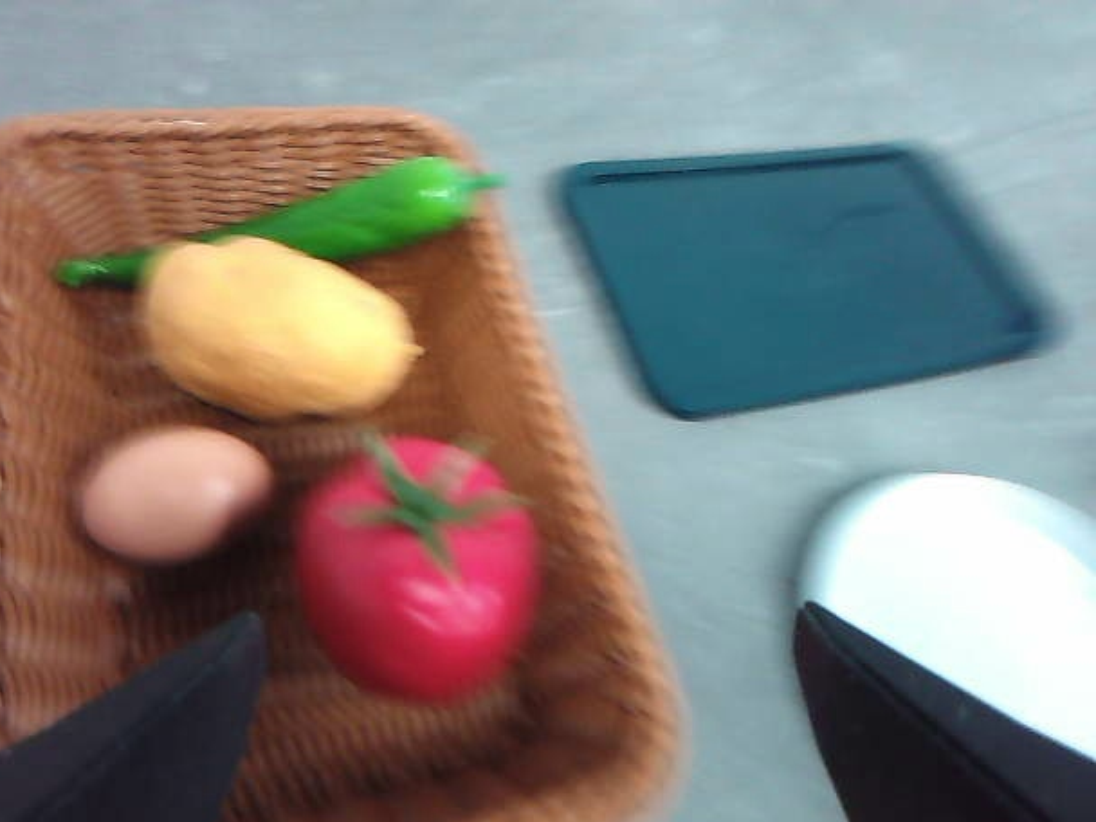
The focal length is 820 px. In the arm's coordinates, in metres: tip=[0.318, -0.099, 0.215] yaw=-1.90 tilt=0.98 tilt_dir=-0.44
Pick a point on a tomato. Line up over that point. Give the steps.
Tomato: pixel (417, 554)
Spot straight below the gripper: (457, 811)
Offset right in the picture ≈ -0.018 m
Offset up in the picture ≈ 0.062 m
Picture right, in the arm's axes = (cos(yaw), sin(yaw)) = (cos(-1.90), sin(-1.90)) = (-0.323, -0.946)
Picture up, in the arm's axes = (-sin(yaw), cos(yaw)) = (0.946, -0.323)
Move = offset right · picture right + offset up · picture up = -0.018 · (-0.323, -0.946) + 0.062 · (0.946, -0.323) = (0.064, -0.003) m
New position = tip + move = (0.318, -0.099) + (0.064, -0.003) = (0.382, -0.102) m
Distance to move = √(0.064² + (-0.003)²) = 0.064 m
Lined up already (within 0.02 m)? 0.064 ≥ 0.02, so no
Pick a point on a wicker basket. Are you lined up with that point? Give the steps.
Wicker basket: pixel (541, 765)
Spot straight below the gripper: (457, 811)
Offset right in the picture ≈ 0.028 m
Offset up in the picture ≈ 0.019 m
Picture right, in the arm's axes = (cos(yaw), sin(yaw)) = (cos(-1.90), sin(-1.90)) = (-0.323, -0.946)
Picture up, in the arm's axes = (-sin(yaw), cos(yaw)) = (0.946, -0.323)
Move = offset right · picture right + offset up · picture up = 0.028 · (-0.323, -0.946) + 0.019 · (0.946, -0.323) = (0.009, -0.033) m
New position = tip + move = (0.318, -0.099) + (0.009, -0.033) = (0.327, -0.132) m
Distance to move = √(0.009² + (-0.033)²) = 0.034 m
Lined up (within 0.02 m)? 0.034 ≥ 0.02, so no
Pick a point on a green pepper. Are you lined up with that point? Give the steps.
Green pepper: pixel (420, 197)
Spot straight below the gripper: (457, 811)
Offset right in the picture ≈ -0.029 m
Offset up in the picture ≈ 0.214 m
Picture right, in the arm's axes = (cos(yaw), sin(yaw)) = (cos(-1.90), sin(-1.90)) = (-0.323, -0.946)
Picture up, in the arm's axes = (-sin(yaw), cos(yaw)) = (0.946, -0.323)
Move = offset right · picture right + offset up · picture up = -0.029 · (-0.323, -0.946) + 0.214 · (0.946, -0.323) = (0.212, -0.042) m
New position = tip + move = (0.318, -0.099) + (0.212, -0.042) = (0.530, -0.141) m
Distance to move = √(0.212² + (-0.042)²) = 0.216 m
Lined up (within 0.02 m)? 0.216 ≥ 0.02, so no
